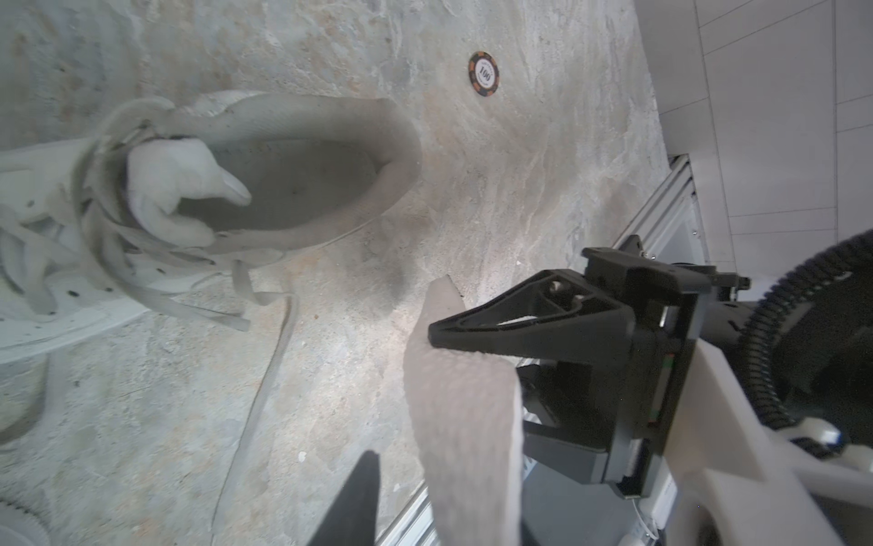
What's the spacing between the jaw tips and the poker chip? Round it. Approx. 36 centimeters
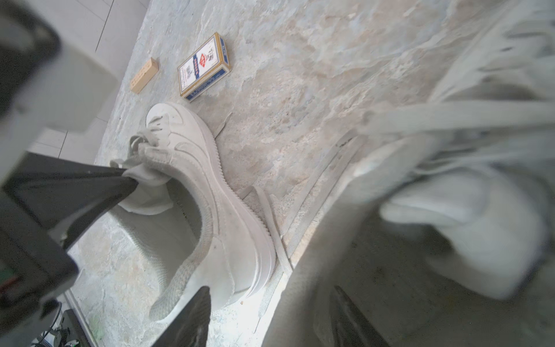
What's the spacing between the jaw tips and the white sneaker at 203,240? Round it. Approx. 8 centimeters
